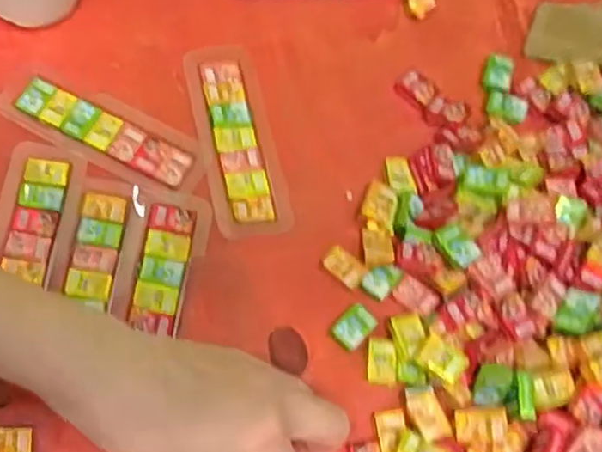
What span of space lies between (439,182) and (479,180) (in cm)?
2.3

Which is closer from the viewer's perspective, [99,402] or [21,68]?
[99,402]

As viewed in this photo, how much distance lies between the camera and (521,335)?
0.382 metres

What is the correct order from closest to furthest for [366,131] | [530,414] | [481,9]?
[530,414], [366,131], [481,9]

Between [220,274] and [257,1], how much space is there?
0.681 ft

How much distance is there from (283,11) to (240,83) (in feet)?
0.242

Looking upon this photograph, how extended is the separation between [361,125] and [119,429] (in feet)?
0.902

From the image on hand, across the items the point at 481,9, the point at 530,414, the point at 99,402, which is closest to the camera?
the point at 99,402

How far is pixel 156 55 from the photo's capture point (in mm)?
447

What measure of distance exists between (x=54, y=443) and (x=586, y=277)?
0.316 metres

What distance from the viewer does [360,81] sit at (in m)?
0.473

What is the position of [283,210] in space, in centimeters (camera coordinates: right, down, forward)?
(-1.3, -0.8, 41.1)

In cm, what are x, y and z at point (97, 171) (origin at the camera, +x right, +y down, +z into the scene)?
(-12.7, -3.4, 39.0)

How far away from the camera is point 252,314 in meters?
0.378

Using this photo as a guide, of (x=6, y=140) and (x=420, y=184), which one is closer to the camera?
(x=6, y=140)

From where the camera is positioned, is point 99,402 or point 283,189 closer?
point 99,402

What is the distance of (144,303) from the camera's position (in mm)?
359

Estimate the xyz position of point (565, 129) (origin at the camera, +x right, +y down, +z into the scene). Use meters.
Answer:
(0.163, -0.057, 0.464)

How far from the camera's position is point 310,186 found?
427 mm

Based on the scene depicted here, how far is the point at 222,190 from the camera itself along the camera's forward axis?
1.324 feet

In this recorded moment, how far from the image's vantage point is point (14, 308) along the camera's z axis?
25.3cm

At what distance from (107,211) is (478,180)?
0.750ft

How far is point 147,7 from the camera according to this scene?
45.8 cm
